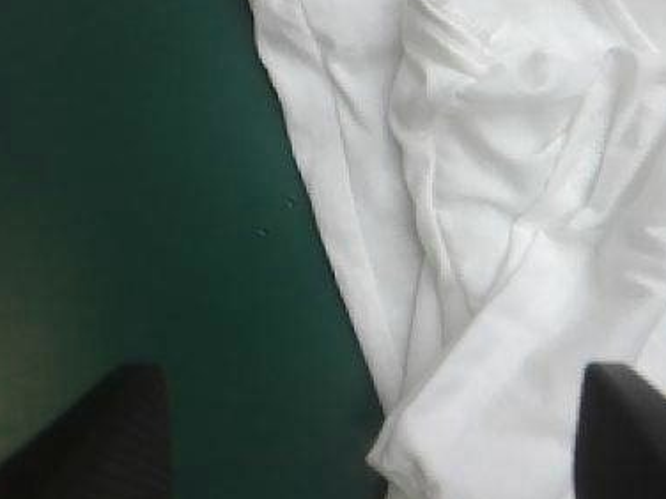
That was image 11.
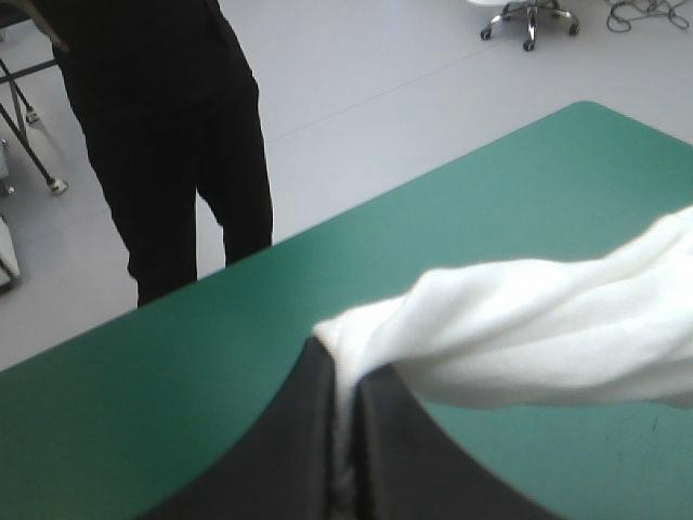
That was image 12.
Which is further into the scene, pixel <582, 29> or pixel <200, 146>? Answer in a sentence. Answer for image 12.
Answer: Given pixel <582, 29> and pixel <200, 146>, the farther one from the lens is pixel <582, 29>.
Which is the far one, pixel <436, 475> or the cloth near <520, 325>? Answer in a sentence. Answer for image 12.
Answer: Between pixel <436, 475> and the cloth near <520, 325>, the one lying at greater depth is the cloth near <520, 325>.
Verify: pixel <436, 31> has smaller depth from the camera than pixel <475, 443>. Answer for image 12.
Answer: No.
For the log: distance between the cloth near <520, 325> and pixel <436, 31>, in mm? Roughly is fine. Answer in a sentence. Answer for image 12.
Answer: The straight-line distance between the cloth near <520, 325> and pixel <436, 31> is 3335 mm.
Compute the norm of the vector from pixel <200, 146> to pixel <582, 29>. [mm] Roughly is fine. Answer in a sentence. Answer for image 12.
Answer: Pixel <200, 146> and pixel <582, 29> sit about 2520 mm from each other.
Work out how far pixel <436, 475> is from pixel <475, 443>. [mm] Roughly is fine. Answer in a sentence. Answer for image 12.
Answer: Pixel <475, 443> lies at a distance from pixel <436, 475> of about 534 mm.
